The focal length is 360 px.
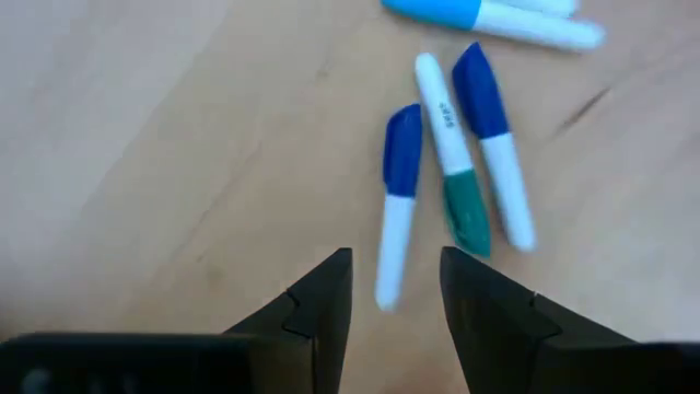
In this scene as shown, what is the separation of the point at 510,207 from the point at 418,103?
0.06 metres

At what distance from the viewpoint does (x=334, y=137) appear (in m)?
0.16

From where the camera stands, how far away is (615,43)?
0.500 ft

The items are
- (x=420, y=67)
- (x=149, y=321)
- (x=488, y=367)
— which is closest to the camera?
(x=488, y=367)

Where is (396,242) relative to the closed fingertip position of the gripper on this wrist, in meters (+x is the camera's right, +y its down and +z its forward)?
(0.009, -0.001, 0.047)

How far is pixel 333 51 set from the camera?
0.16m

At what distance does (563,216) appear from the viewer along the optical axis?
0.531 feet

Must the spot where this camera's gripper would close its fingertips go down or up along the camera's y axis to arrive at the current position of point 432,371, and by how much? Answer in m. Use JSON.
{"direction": "down", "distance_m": 0.064}

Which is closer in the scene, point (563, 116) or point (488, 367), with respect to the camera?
point (488, 367)

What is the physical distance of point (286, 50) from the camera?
15.6 centimetres

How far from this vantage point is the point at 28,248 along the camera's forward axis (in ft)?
0.56

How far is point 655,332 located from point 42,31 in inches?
12.43

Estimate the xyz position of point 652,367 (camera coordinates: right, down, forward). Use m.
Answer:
(0.031, 0.017, 0.036)

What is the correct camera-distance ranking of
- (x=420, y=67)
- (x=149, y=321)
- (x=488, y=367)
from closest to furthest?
(x=488, y=367)
(x=420, y=67)
(x=149, y=321)

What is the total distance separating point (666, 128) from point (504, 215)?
0.271ft

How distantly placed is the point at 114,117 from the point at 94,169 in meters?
0.03

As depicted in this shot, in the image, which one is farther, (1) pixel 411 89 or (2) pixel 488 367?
(1) pixel 411 89

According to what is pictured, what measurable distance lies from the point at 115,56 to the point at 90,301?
11.7cm

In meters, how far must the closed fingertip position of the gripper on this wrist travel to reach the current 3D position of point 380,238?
0.06

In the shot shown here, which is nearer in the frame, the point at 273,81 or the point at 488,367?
the point at 488,367

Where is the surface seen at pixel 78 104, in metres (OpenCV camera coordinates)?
(-0.126, -0.044, 0.161)

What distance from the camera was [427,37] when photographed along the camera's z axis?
15.4 centimetres

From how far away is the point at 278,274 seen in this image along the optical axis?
0.552 ft

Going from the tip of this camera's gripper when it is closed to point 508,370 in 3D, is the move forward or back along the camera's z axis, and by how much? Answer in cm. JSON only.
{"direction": "back", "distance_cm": 4.5}

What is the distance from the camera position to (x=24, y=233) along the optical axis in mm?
168

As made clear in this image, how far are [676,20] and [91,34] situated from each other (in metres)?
0.26

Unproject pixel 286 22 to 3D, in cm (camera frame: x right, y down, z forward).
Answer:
(-2.9, -7.8, 15.4)
